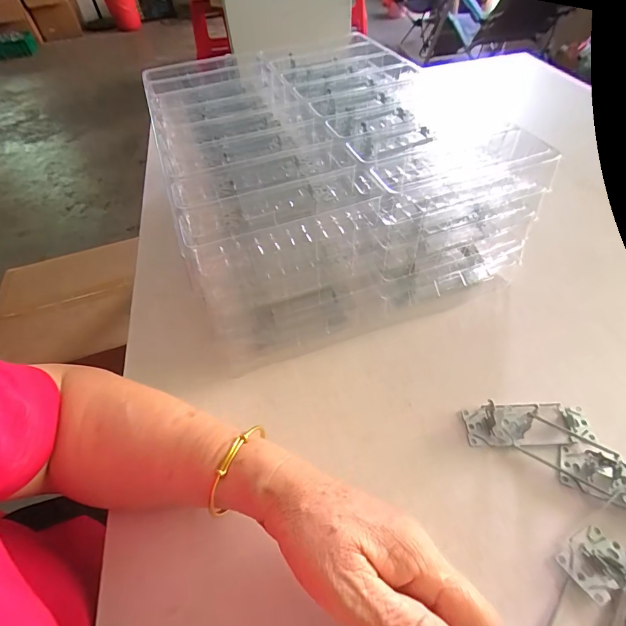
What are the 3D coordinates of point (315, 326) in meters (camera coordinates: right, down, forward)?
(0.002, 0.014, 0.374)

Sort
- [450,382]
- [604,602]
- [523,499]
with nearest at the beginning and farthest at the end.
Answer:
[604,602] < [523,499] < [450,382]

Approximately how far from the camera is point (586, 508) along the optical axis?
0.911 feet

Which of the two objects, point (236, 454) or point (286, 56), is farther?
point (286, 56)

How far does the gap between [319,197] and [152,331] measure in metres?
0.246

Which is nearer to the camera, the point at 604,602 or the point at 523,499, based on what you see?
the point at 604,602

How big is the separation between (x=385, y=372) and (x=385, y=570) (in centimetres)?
19.5

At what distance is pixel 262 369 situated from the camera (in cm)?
37.6

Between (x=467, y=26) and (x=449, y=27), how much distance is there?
17.3 cm

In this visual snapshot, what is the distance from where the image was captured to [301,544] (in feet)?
0.629

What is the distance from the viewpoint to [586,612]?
24.0cm

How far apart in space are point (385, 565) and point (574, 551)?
0.174 m

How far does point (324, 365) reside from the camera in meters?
0.376

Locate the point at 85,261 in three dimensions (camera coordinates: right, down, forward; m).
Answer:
(-0.575, -0.131, 0.916)

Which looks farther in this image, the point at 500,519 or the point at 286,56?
the point at 286,56

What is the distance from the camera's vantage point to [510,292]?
1.376 ft

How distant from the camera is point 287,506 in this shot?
210 mm

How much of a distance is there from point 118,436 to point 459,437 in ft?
0.906

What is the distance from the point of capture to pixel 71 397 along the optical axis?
0.919 ft

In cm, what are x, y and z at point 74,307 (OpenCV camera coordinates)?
(-53.6, -1.2, 81.3)

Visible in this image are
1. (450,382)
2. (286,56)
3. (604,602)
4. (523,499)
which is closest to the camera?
(604,602)

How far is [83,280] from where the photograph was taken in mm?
933

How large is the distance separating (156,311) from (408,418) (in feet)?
1.017
